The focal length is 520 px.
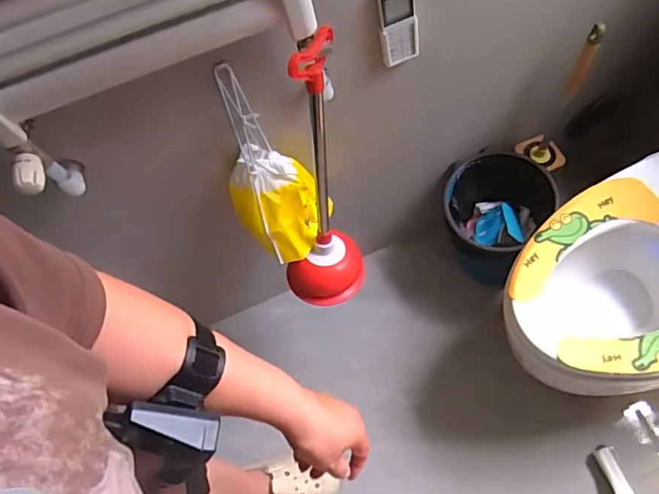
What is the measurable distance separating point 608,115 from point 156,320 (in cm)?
117.0

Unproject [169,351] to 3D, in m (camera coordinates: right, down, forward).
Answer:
(-0.122, 0.080, 0.426)

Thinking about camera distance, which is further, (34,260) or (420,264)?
(420,264)

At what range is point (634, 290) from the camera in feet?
3.54

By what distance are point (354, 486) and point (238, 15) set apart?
41.51 inches

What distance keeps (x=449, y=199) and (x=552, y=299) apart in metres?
0.33

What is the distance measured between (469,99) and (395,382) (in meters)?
0.71

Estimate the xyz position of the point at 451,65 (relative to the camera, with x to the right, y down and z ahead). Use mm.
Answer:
(235, -347, 968)

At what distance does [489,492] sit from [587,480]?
0.718ft

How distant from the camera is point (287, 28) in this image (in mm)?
677

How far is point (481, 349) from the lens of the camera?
127.9cm

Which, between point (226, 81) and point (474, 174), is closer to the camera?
point (226, 81)

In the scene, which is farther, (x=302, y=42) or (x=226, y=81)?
(x=226, y=81)

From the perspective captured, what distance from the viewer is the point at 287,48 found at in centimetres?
71.8

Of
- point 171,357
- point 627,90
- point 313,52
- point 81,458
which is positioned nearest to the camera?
point 81,458

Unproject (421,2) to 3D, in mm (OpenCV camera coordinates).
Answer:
(151, -396, 822)

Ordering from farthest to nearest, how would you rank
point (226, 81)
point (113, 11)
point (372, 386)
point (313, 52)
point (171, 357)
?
point (372, 386) > point (226, 81) > point (313, 52) > point (113, 11) > point (171, 357)

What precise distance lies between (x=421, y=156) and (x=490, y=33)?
321 millimetres

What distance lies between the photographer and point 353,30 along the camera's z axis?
78.8cm

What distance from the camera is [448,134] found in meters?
1.12

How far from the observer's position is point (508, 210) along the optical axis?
1.26 m

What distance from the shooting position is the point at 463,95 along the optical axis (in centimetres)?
103.9

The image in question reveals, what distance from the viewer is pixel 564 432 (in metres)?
1.17
